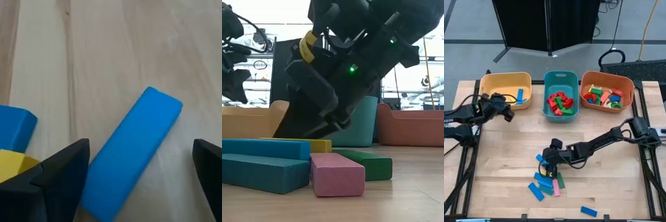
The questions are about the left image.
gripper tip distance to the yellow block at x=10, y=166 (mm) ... 67
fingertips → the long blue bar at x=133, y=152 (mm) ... 8
